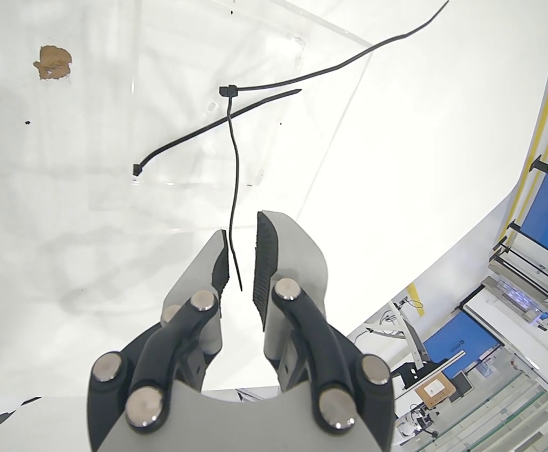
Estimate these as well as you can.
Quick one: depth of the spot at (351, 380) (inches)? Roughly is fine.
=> Depth: 3 in.
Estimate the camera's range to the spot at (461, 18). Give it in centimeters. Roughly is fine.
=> The depth is 19 cm.
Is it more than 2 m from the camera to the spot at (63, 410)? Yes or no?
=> no
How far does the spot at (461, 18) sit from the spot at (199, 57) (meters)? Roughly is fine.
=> Looks like 0.21 m.
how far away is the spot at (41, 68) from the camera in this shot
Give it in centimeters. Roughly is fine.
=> The depth is 9 cm.
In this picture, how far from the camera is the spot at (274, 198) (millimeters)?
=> I'd estimate 207 mm.
